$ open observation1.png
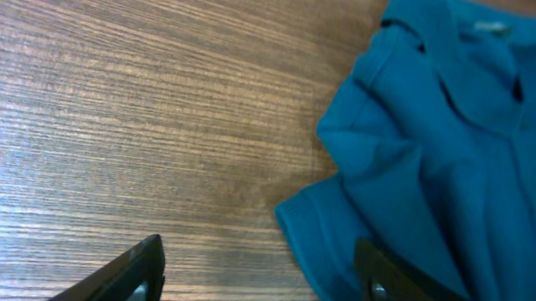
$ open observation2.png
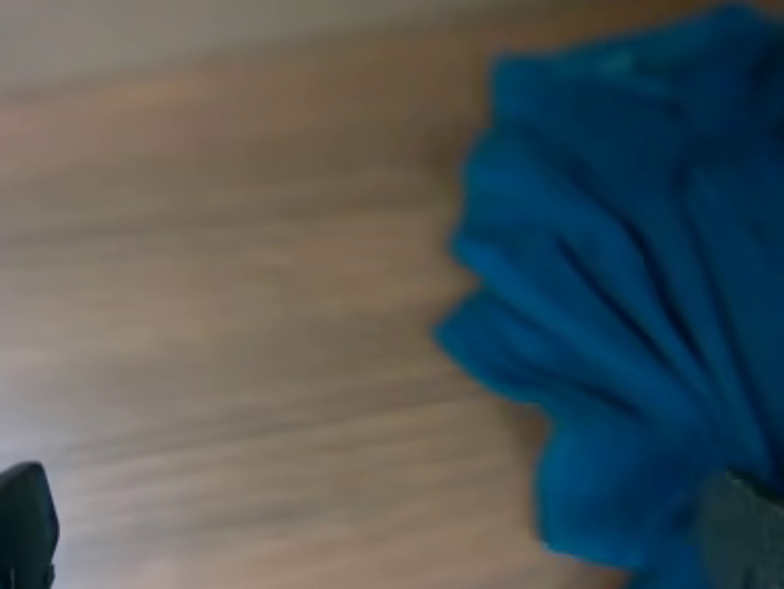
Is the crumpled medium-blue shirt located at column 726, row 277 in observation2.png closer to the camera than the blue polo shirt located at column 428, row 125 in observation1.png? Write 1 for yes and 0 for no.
0
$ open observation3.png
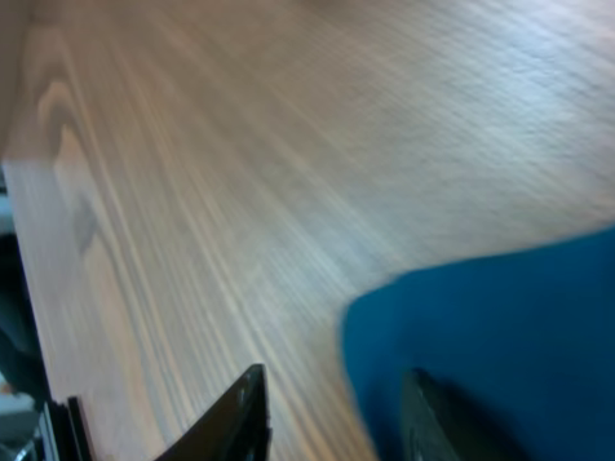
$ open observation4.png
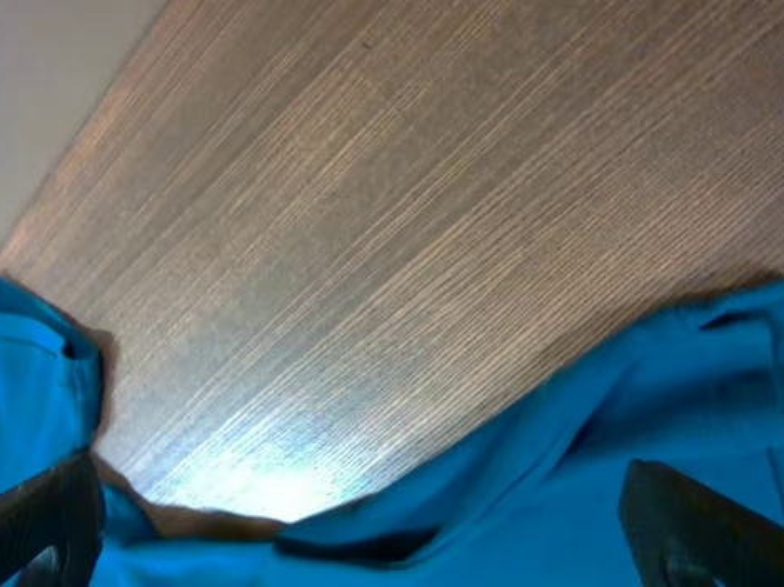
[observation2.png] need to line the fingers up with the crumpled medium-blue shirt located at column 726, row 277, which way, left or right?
Right.
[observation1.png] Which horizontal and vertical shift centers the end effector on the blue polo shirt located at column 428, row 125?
Right: 3.6 inches, up: 0.8 inches.
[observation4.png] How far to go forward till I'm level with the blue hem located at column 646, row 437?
4.0 inches.
